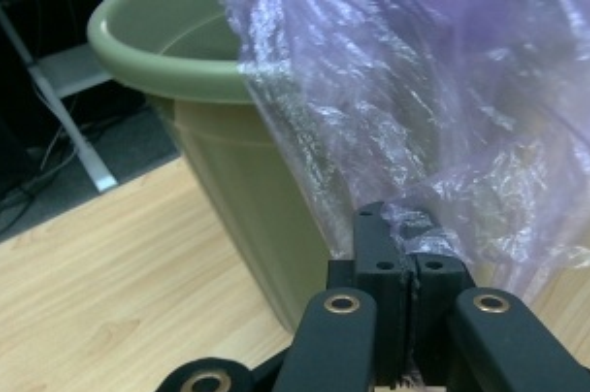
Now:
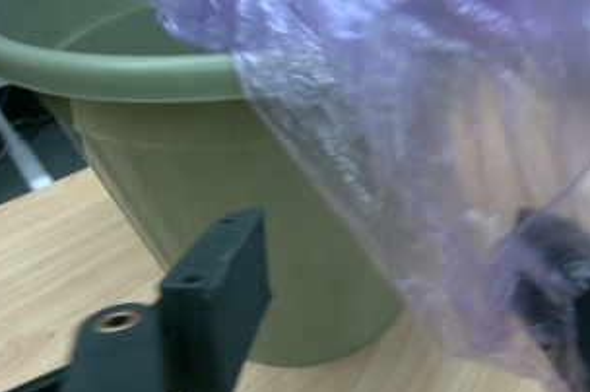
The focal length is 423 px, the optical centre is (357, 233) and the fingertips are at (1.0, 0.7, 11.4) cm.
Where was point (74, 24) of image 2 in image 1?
[172, 31]
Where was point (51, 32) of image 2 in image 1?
[155, 38]
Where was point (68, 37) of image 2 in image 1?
[168, 43]
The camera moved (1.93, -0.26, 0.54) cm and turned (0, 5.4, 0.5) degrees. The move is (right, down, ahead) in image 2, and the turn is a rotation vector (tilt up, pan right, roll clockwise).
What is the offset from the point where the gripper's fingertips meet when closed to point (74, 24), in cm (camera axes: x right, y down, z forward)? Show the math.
Same point in image 1: (172, 31)
Lens distortion: small
Corrected for the turn = (172, 31) rotated by (0, -5.4, -0.5) degrees = (120, 23)
Parallax in x = 120 − 74 = 46 px
Pixels from centre = 120 − 357 = -237 px
Depth = (focal length × move right − pixels from centre × move ahead) ÷ parallax = (423 × 1.93 − (-237) × 0.54) ÷ 46 = (816.39 − (-127.98)) ÷ 46 = 944.37 ÷ 46 = 20.5 cm
Right of the camera ≈ -13.9 cm
Down from the camera ≈ -10.3 cm
Offset = (right, down, depth) − fingertips = (-13.9, -10.3, 20.5) − (1.0, 0.7, 11.4) = (-14.9, -11.0, 9.1) cm
Is that point where the fingertips would close? no
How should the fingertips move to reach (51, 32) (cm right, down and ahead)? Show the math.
Same point in image 1: (155, 38)
Lens distortion: small
Corrected for the turn = (155, 38) rotated by (0, -5.4, -0.5) degrees = (102, 30)
Parallax in x = 102 − 51 = 51 px
Pixels from centre = 102 − 357 = -255 px
Depth = (focal length × move right − pixels from centre × move ahead) ÷ parallax = (423 × 1.93 − (-255) × 0.54) ÷ 51 = (816.39 − (-137.7)) ÷ 51 = 954.09 ÷ 51 = 18.7 cm
Right of the camera ≈ -13.7 cm
Down from the camera ≈ -9.0 cm
Offset = (right, down, depth) − fingertips = (-13.7, -9.0, 18.7) − (1.0, 0.7, 11.4) = (-14.7, -9.7, 7.3) cm
Is that point where the fingertips would close? no
